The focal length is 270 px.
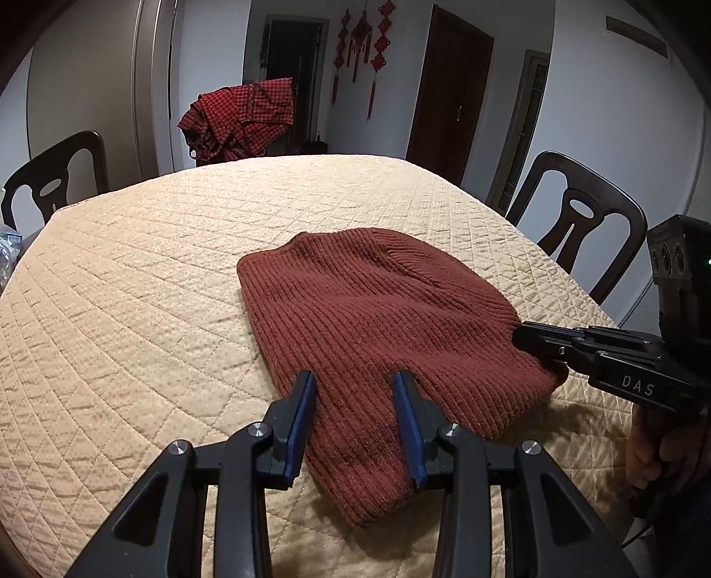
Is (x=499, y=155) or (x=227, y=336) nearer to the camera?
(x=227, y=336)

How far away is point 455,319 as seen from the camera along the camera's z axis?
0.526ft

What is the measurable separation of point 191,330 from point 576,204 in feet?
2.770

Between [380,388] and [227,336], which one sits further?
[227,336]

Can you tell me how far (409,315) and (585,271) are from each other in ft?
2.283

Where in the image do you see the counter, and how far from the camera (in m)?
(133, 276), 0.212 m

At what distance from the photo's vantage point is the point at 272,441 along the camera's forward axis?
0.076m

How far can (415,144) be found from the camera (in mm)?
2112

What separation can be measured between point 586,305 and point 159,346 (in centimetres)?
47.2

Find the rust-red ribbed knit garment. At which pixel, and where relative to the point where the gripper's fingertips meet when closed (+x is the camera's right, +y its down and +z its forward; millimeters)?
(369,320), offset (11, -26, 22)

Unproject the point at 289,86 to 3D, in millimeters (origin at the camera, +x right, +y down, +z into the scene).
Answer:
(-241, -851, 798)

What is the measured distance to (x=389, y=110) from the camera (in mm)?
2003

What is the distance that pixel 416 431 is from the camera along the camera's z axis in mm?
81

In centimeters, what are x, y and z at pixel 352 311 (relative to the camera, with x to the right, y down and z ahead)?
(0.1, 0.4, 15.8)

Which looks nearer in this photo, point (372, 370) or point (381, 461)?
point (381, 461)

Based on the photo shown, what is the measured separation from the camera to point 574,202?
0.515 metres

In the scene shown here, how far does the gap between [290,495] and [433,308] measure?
138 mm

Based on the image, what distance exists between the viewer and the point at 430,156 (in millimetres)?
2316

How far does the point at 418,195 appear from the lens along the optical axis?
0.421 m
